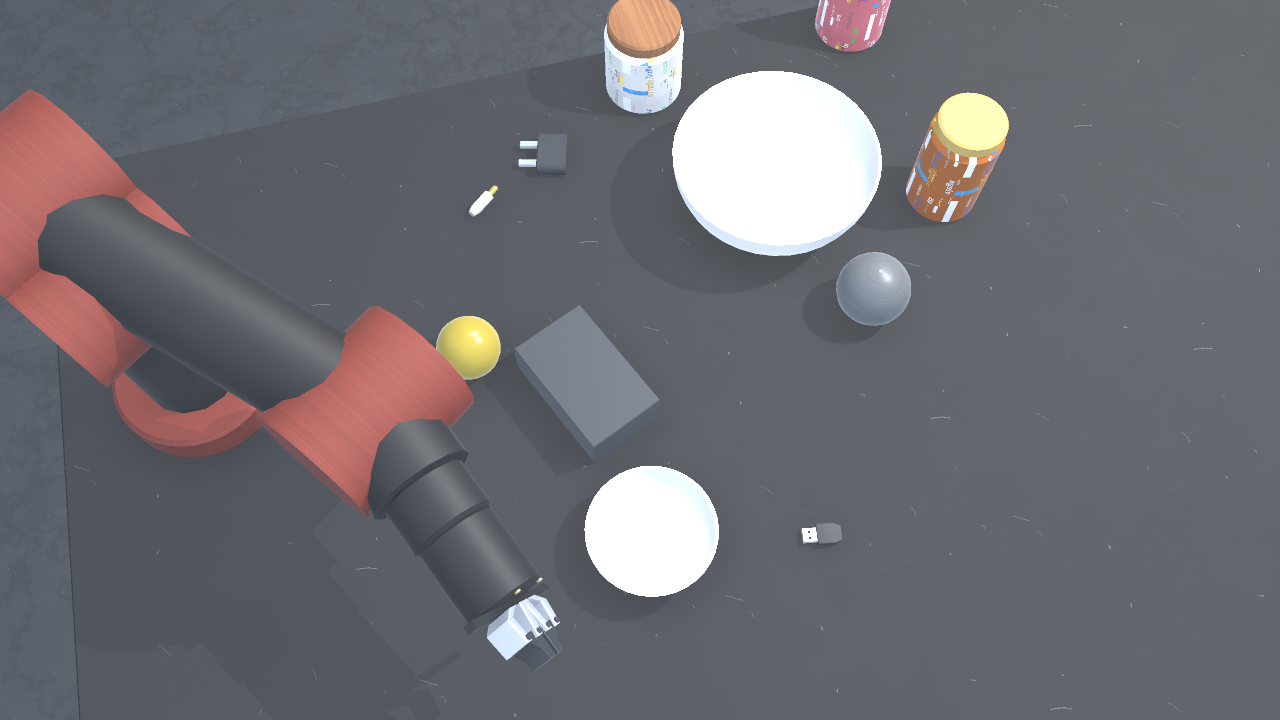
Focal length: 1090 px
Which has more distance from the camera: the spot at (x=689, y=15) or the box located at (x=587, y=383)? the spot at (x=689, y=15)
How far off is the plug located at (x=482, y=201) from whoever took this picture, in inches? A rough figure will do. 42 inches
Between the spot at (x=527, y=657) and the jar located at (x=957, y=156), how much farther out is the latter, in inches? A rough figure will do. 8 inches
Which of these two is further from the camera: the spot at (x=762, y=4), the spot at (x=319, y=274)? the spot at (x=762, y=4)
How much distance separates the camera from the spot at (x=943, y=164), in inches? A rough figure will do. 39 inches
